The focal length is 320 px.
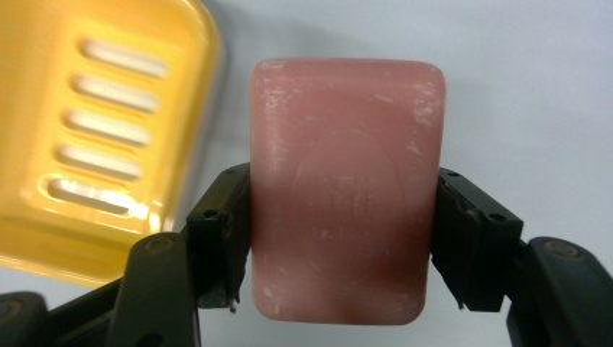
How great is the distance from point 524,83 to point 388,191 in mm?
155

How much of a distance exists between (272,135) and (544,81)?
181 millimetres

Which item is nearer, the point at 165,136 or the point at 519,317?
the point at 519,317

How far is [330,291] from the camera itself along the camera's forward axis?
79 mm

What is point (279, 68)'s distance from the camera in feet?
0.24

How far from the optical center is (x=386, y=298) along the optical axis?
0.08 m

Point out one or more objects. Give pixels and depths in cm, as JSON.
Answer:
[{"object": "yellow soap dish", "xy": [87, 130], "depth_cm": 15.3}]

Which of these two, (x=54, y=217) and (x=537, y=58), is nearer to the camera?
(x=54, y=217)

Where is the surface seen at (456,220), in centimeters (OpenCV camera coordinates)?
(3.5, 1.1, 7.2)

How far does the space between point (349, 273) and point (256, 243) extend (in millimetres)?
25

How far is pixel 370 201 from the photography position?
75 millimetres

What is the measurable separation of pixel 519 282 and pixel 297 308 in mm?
50

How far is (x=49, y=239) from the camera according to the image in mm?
143

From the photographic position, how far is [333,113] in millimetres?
72

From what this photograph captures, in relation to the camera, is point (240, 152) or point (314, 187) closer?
point (314, 187)

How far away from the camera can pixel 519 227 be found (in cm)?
6.3

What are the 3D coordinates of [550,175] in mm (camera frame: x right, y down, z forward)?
(142, 1, 182)

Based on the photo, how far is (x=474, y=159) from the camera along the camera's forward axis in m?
0.18
